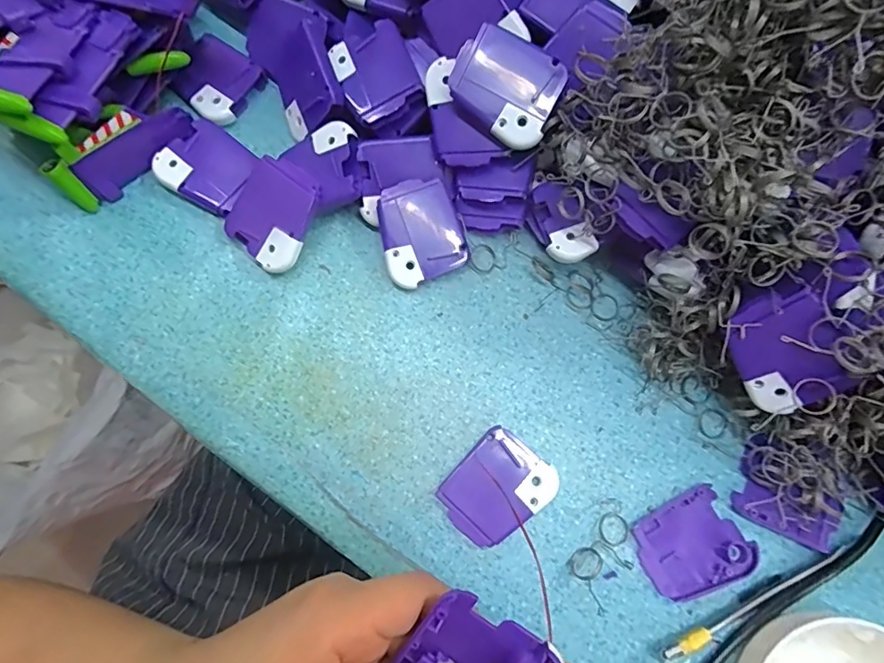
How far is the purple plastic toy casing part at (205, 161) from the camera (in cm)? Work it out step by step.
Edge pixels: (156, 153), (235, 200)
Physical size ≈ 6.0 cm
Apparent size = sqrt((235 - 156)^2 + (200 - 153)^2) = 92 px
Focal length ≈ 500 px
Distance = focal length * physical size / apparent size = 500 * 6.0 / 92 = 32.6 cm
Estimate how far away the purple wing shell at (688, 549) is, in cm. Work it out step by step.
Edge pixels: (647, 576), (733, 522)
Physical size ≈ 5.9 cm
Apparent size = sqrt((733 - 647)^2 + (576 - 522)^2) = 102 px
Distance = focal length * physical size / apparent size = 500 * 5.9 / 102 = 28.9 cm
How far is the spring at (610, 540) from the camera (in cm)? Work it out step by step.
Edge pixels: (616, 512), (616, 563)
Physical size ≈ 3.0 cm
Apparent size = 563 - 512 = 51 px
Distance = focal length * physical size / apparent size = 500 * 3.0 / 51 = 29.4 cm
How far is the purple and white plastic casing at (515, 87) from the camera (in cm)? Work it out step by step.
Edge pixels: (455, 58), (550, 113)
Physical size ≈ 6.4 cm
Apparent size = sqrt((550 - 455)^2 + (113 - 58)^2) = 110 px
Distance = focal length * physical size / apparent size = 500 * 6.4 / 110 = 29.1 cm
